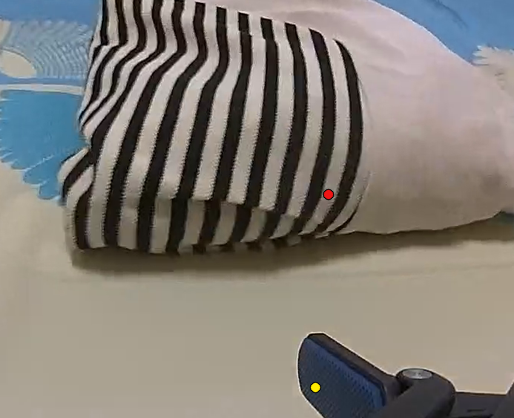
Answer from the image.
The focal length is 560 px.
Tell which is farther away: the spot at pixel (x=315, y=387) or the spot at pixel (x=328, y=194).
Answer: The spot at pixel (x=328, y=194)
